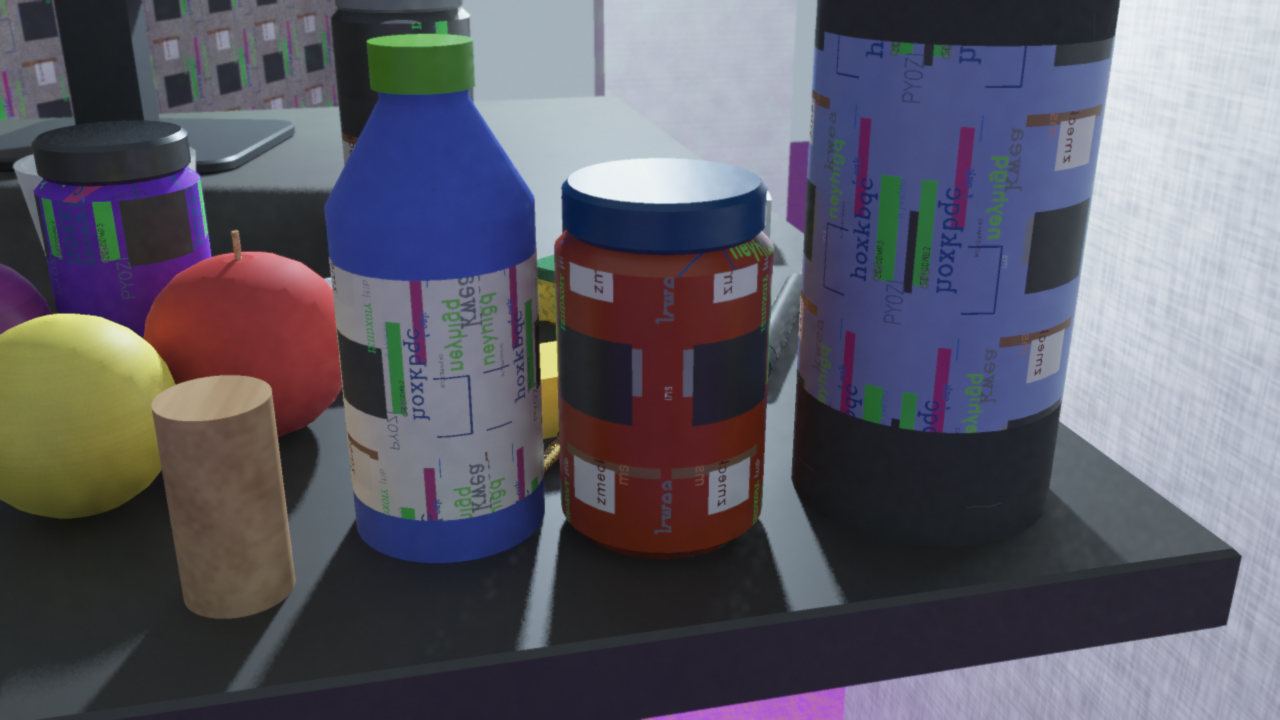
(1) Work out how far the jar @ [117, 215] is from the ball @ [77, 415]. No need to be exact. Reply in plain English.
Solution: They're about 0.11 meters apart.
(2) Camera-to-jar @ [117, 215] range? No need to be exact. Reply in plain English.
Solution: Its depth is about 0.44 meters.
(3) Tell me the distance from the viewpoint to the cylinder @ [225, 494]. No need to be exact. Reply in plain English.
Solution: 0.32 meters or so.
